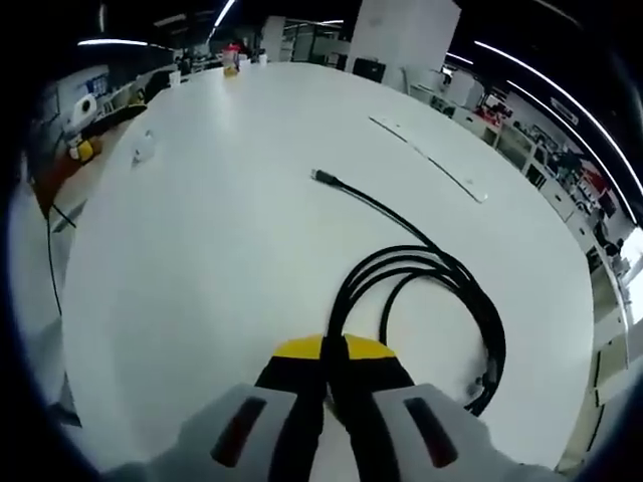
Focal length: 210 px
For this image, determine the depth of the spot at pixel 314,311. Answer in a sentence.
Measured from the camera, the spot at pixel 314,311 is 5.5 inches away.

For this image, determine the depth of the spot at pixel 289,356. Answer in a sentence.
Measured from the camera, the spot at pixel 289,356 is 3.3 inches away.

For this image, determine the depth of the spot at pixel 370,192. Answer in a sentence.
Measured from the camera, the spot at pixel 370,192 is 9.2 inches away.

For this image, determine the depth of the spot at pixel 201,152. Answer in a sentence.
Measured from the camera, the spot at pixel 201,152 is 9.3 inches away.

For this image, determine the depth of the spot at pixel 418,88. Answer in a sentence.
Measured from the camera, the spot at pixel 418,88 is 76.3 inches away.

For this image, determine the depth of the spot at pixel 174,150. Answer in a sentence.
Measured from the camera, the spot at pixel 174,150 is 9.3 inches away.

